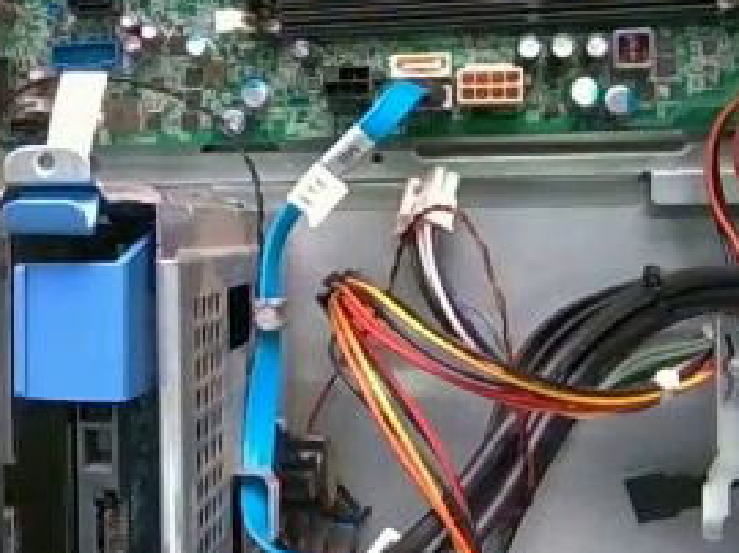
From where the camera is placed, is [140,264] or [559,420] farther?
[559,420]

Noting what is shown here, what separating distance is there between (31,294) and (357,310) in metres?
0.11

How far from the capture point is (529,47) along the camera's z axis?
12.63 inches

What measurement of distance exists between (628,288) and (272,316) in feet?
0.31

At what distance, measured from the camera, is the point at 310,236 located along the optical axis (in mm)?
349

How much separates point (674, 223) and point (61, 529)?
213 mm

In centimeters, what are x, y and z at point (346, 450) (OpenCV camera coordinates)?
(-0.8, 5.6, 35.5)

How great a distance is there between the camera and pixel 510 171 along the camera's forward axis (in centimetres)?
34.3

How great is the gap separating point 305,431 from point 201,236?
129 millimetres

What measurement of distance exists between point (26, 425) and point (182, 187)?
6.08 inches

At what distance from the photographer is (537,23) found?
1.066ft

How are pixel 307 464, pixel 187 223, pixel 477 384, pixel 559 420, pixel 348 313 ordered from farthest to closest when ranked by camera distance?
pixel 559 420 > pixel 307 464 > pixel 348 313 > pixel 477 384 > pixel 187 223

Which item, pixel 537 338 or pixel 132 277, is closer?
pixel 132 277

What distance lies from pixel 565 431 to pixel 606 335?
5.7 centimetres

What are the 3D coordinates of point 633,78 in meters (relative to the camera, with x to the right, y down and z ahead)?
(0.076, -0.059, 0.328)

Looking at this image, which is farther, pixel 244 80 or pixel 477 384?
pixel 244 80

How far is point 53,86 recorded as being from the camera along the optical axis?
1.125 ft

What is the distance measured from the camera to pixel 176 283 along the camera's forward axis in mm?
211

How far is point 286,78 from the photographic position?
338mm

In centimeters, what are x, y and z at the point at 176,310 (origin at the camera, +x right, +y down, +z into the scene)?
(-3.8, 0.7, 21.1)

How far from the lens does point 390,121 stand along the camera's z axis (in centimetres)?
28.8

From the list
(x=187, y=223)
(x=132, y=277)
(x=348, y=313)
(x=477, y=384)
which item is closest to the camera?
(x=132, y=277)

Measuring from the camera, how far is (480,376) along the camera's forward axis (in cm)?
27.6
